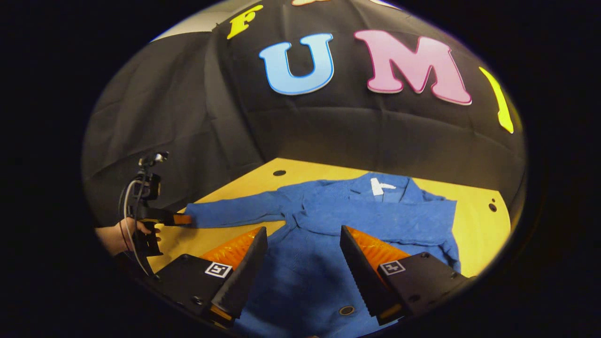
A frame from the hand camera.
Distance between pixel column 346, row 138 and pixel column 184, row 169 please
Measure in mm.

About 832 mm apart.

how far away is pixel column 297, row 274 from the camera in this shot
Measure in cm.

It's about 18.9 cm away.

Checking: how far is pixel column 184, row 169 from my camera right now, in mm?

The depth is 651 mm.

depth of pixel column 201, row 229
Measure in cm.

31.0 cm or so.

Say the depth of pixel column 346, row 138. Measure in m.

It's about 0.519 m away.

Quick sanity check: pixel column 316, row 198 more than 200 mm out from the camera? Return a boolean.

True

